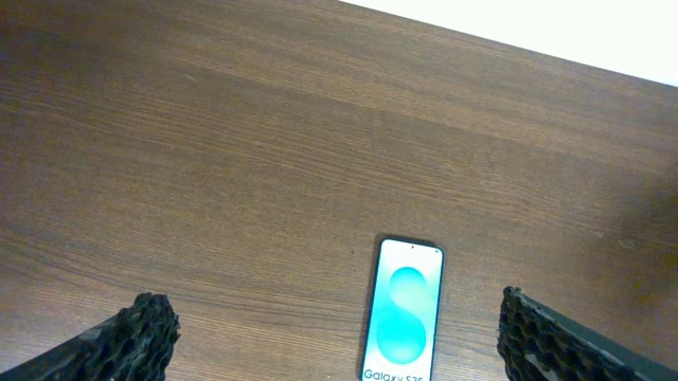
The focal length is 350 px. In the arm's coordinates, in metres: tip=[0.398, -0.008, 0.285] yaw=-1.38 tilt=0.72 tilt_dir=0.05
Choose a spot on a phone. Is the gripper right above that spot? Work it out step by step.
Phone: pixel (406, 296)
Spot straight below the gripper: (305, 289)
Gap right in the picture ≈ 0.111 m
Gap up in the picture ≈ -0.007 m
Picture right, in the arm's axes = (cos(yaw), sin(yaw)) = (cos(-1.38), sin(-1.38)) = (0.190, -0.982)
Picture up, in the arm's axes = (-sin(yaw), cos(yaw)) = (0.982, 0.190)
Move = gap right × picture right + gap up × picture up = 0.111 × (0.190, -0.982) + (-0.007) × (0.982, 0.190) = (0.014, -0.110) m
New position = tip + move = (0.398, -0.008) + (0.014, -0.110) = (0.412, -0.118) m
Length of the move = √(0.014² + (-0.110)²) = 0.111 m
Lined up (within 0.02 m)? 0.111 ≥ 0.02, so no
